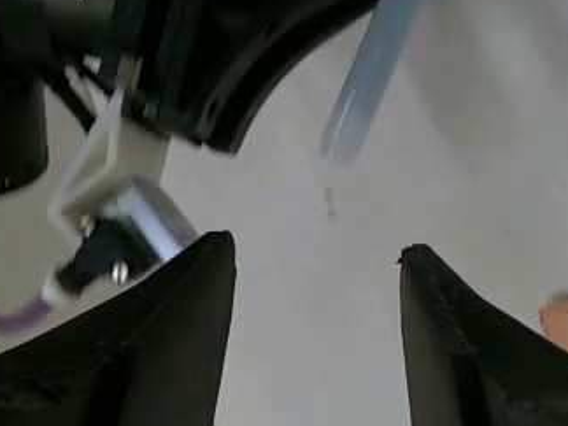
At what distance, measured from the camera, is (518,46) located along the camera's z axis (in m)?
0.346

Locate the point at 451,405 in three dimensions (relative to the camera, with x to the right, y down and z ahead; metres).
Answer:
(0.020, 0.023, 0.083)

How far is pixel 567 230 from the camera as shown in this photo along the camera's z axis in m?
0.344

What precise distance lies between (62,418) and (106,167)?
175mm

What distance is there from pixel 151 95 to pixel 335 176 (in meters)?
0.281

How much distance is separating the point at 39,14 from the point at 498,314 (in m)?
0.197

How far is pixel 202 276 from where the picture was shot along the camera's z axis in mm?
124

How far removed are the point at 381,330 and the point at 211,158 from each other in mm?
232

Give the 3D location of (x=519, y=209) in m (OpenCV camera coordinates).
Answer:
(0.128, -0.002, 0.366)

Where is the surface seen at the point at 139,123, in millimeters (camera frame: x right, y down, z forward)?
(-48, -30, 236)

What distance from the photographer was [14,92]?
0.280m

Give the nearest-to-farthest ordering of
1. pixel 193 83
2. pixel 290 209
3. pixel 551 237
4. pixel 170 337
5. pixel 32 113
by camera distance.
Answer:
pixel 170 337 < pixel 193 83 < pixel 32 113 < pixel 551 237 < pixel 290 209

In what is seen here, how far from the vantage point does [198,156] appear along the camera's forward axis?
0.634 metres

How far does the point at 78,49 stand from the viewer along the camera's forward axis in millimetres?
246

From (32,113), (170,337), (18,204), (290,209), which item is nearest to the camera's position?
(170,337)

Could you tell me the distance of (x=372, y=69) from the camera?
23.2 centimetres

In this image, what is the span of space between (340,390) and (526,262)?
0.693 feet

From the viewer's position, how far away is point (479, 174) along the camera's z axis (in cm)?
38.3

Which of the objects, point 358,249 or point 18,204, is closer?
point 358,249

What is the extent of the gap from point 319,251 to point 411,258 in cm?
38.3

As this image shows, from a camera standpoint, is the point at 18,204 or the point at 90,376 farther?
the point at 18,204

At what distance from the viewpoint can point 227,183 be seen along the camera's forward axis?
0.603 metres
